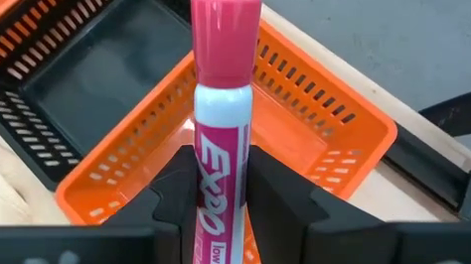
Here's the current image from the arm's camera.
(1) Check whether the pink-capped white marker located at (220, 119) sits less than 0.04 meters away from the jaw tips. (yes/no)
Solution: Yes.
